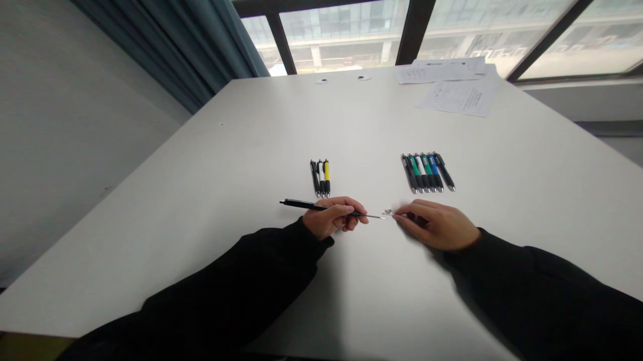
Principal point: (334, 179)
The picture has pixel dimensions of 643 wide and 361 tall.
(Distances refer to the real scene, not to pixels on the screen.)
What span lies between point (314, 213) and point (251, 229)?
0.161 m

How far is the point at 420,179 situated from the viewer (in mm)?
344

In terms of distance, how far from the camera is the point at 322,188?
1.152ft

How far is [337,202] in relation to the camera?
0.845 feet

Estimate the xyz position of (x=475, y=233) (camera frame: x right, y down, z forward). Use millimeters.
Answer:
(199, 101, 222)

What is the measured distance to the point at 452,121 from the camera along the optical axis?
48.5 centimetres

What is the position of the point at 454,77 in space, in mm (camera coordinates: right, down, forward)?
(487, -555, 637)

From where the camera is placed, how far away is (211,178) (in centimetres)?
39.0

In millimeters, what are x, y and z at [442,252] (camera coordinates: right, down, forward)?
(172, 153, 249)

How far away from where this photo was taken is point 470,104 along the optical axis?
517mm

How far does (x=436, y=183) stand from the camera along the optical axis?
1.100ft

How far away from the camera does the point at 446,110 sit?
513 millimetres

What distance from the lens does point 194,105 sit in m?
1.090

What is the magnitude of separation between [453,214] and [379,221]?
121 millimetres
